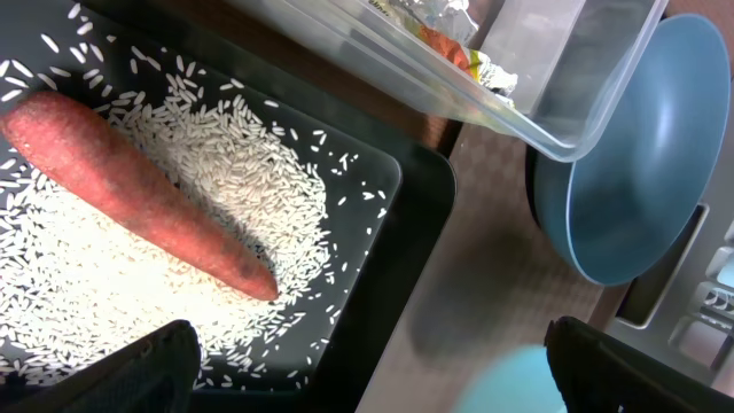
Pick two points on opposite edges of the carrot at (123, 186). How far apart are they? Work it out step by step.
True span ~ 12.7 cm
Endpoints: (20, 104), (268, 300)
Span in the image = sqrt((268 - 20)**2 + (300 - 104)**2) = 316 px
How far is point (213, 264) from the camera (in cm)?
17.0
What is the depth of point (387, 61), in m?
0.15
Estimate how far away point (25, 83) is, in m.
0.14
